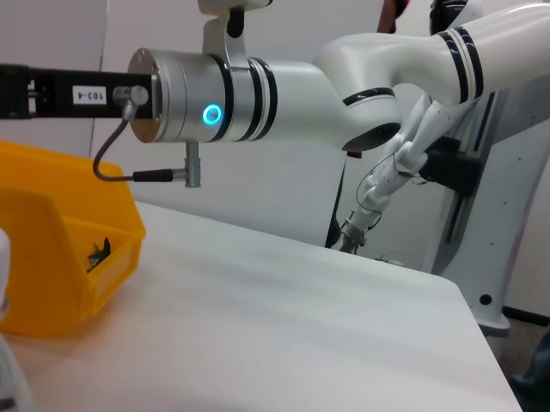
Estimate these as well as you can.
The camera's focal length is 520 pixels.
**Question:** need distance the point at (451, 318) to the point at (480, 106)
Give it in cm. Number only.
**Answer:** 144.5

**Question:** Give me the depth of the point at (480, 106). Give it in cm. Number only.
**Answer:** 187.4

**Question:** Would you say the point at (64, 252) is behind the point at (451, 318), depth-wise, from the camera's view? Yes or no?
**Answer:** No

**Question:** the camera and the point at (206, 161) more than 130 centimetres apart? Yes or no?
**Answer:** No

**Question:** Estimate the true distance between the point at (29, 38) and the point at (106, 376). Give it in cm. Number only.
**Answer:** 51.7

